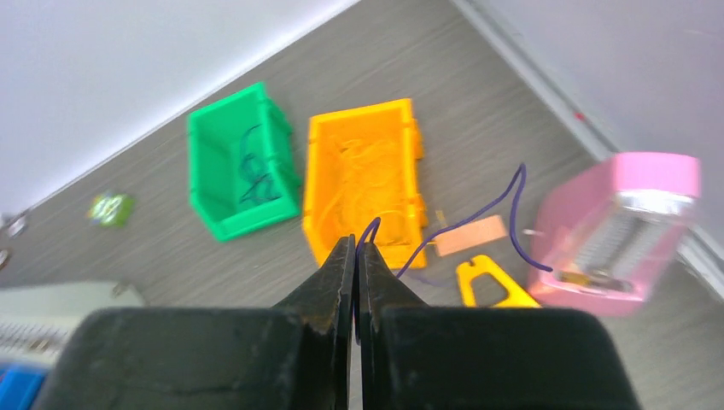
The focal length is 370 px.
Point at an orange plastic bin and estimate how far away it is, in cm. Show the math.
Pixel: (317, 171)
Edges: (305, 189), (418, 182)
Apparent size = √((418 - 305)² + (189 - 182)²) = 113 px
Actual size ≈ 12.3 cm
Distance from the camera = focal length × actual size / apparent size = 370 × 12.3 / 113 = 40.3 cm
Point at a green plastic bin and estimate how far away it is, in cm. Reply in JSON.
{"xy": [205, 171], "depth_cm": 48.5}
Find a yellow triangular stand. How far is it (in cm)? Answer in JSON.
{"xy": [483, 281], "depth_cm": 38.2}
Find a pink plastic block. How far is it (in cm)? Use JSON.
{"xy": [632, 221], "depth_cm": 21.6}
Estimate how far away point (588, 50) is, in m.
0.396
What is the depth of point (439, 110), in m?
0.474
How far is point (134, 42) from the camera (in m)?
0.535
